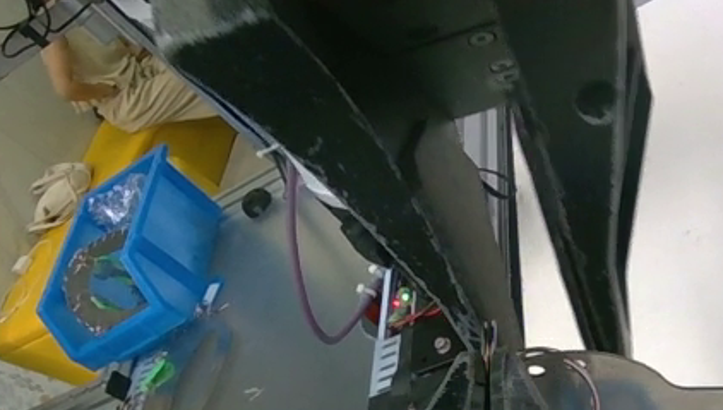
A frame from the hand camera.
the spot at pixel <477, 26> z distance from camera = 5.5 inches
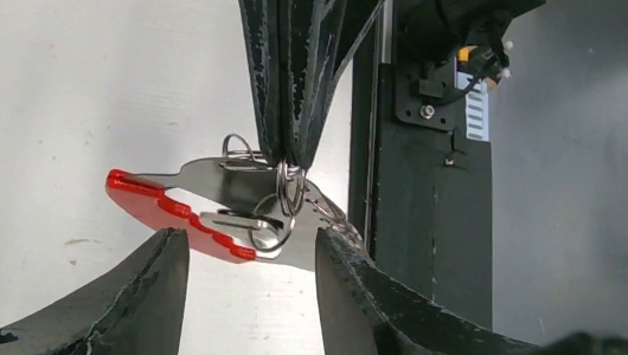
the spot at pixel <457, 159> z distance from camera = 21.4 inches
